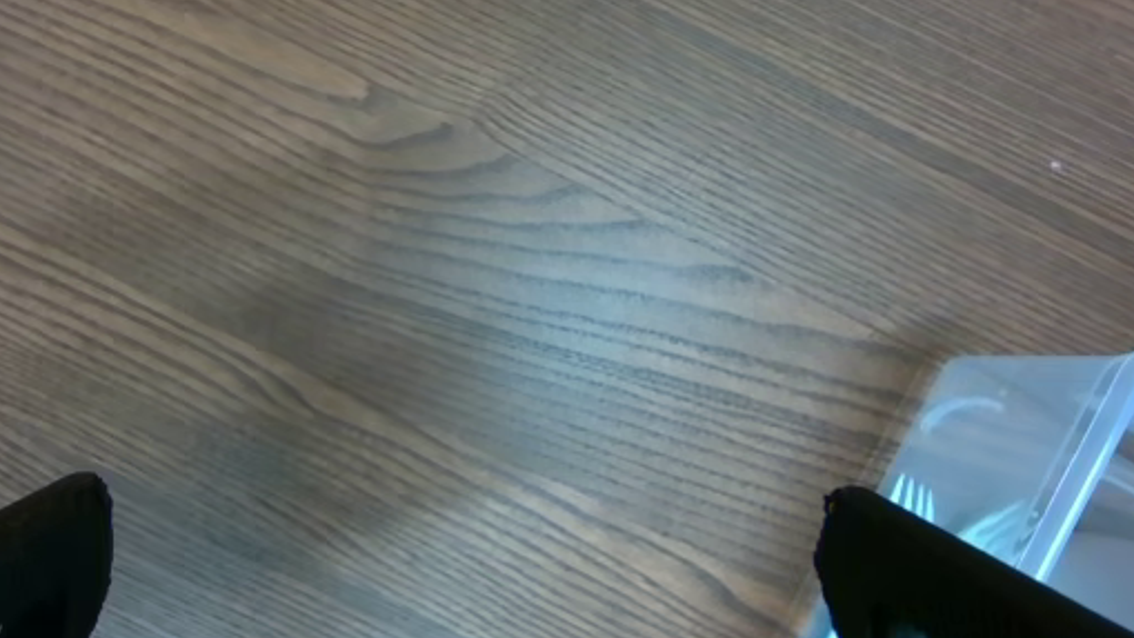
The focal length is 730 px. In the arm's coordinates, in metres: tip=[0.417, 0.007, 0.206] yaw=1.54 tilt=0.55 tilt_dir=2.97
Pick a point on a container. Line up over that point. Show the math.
Container: pixel (1059, 423)
Going straight down, the gripper lands at: (425, 376)
Gap right in the picture ≈ 0.214 m
Gap up in the picture ≈ -0.008 m
Picture right, in the arm's axes = (cos(yaw), sin(yaw)) = (cos(1.54), sin(1.54)) = (0.031, 1.000)
Picture up, in the arm's axes = (-sin(yaw), cos(yaw)) = (-1.000, 0.031)
Move = gap right · picture right + gap up · picture up = 0.214 · (0.031, 1.000) + (-0.008) · (-1.000, 0.031) = (0.015, 0.214) m
Goal = tip + move = (0.417, 0.007) + (0.015, 0.214) = (0.432, 0.221) m
Distance to move = √(0.015² + 0.214²) = 0.215 m
Lined up to begin with (within 0.02 m)? 0.215 ≥ 0.02, so no
